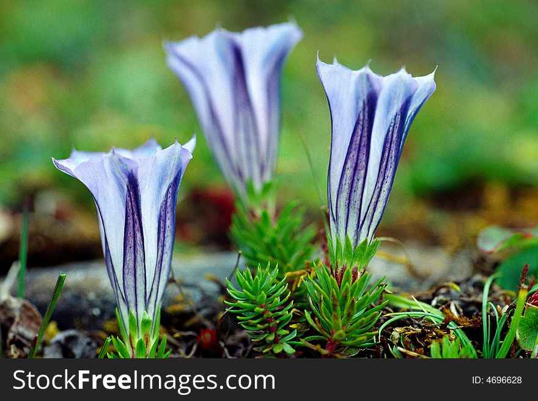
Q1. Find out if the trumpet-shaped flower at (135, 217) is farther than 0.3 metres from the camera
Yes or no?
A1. no

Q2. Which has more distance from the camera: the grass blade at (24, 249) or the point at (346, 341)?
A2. the grass blade at (24, 249)

